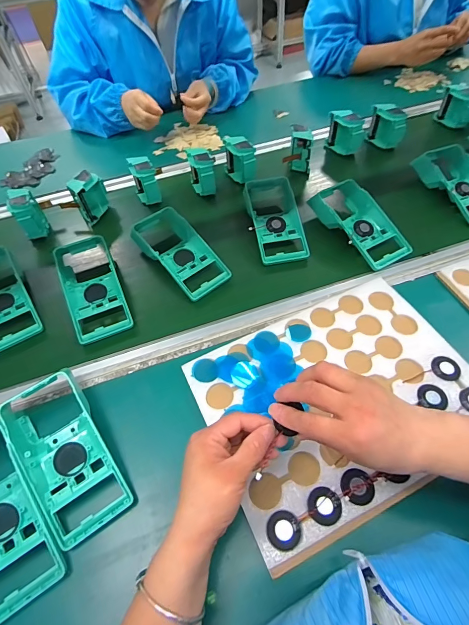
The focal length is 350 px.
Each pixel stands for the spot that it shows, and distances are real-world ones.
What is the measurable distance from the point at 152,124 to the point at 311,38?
645mm

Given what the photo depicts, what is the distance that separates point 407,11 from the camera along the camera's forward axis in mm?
974

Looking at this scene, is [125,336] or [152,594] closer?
[152,594]

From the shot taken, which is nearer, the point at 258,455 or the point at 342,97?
the point at 258,455

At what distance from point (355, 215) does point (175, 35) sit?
659 mm

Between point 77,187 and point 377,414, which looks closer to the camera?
point 377,414

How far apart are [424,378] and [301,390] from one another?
0.229 m

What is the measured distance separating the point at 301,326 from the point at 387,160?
552 mm

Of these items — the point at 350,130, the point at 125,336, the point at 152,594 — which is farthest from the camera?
the point at 350,130

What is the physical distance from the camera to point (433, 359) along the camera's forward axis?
1.466 feet

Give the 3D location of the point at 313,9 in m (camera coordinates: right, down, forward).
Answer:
(0.236, -0.902, 1.030)

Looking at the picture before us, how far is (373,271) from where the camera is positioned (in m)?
0.564

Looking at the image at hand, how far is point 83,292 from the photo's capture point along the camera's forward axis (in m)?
0.547

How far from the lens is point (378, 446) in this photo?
10.59 inches

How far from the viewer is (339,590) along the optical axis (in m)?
0.247

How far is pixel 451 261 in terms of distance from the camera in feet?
1.802

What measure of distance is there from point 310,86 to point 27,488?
125.0 centimetres

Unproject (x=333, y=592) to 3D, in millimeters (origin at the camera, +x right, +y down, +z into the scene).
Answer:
(71, 201, 248)

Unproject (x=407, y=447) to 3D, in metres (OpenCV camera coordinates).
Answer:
(0.139, 0.108, 0.278)

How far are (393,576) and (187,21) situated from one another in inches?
43.23

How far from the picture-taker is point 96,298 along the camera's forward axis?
54.3 cm

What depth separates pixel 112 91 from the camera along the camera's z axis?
841 millimetres

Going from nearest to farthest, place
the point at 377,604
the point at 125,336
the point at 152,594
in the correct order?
the point at 377,604 < the point at 152,594 < the point at 125,336
